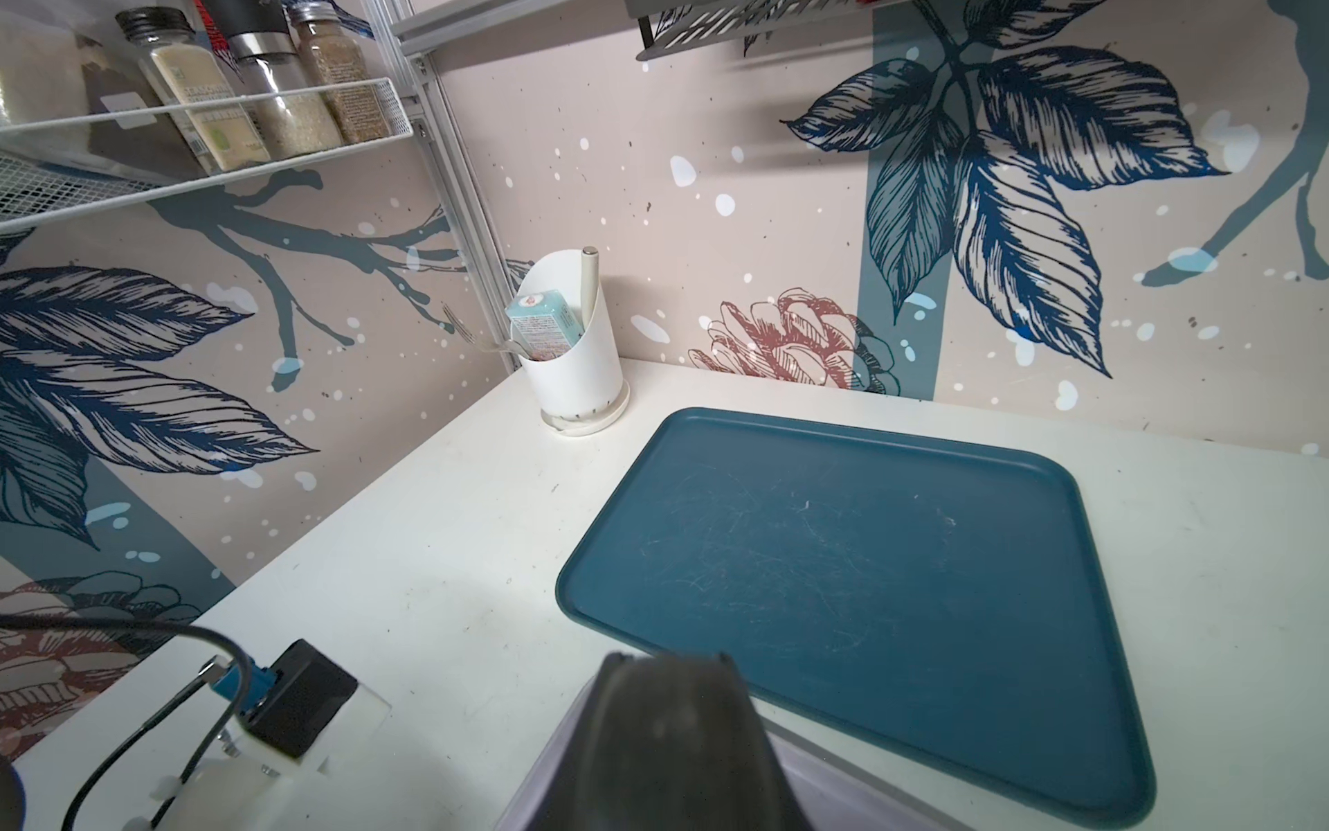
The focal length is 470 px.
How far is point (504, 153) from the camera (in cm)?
63.0
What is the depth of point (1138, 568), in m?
0.330
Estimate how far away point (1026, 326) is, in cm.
45.0
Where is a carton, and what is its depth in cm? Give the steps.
Location: (543, 332)
Edges: (527, 294), (564, 353)
Apparent span = sqrt((564 - 527)^2 + (353 - 294)^2) = 70 px
True span: about 7.5 cm
Depth = focal length * true span / apparent span = 470 * 7.5 / 70 = 50.4 cm
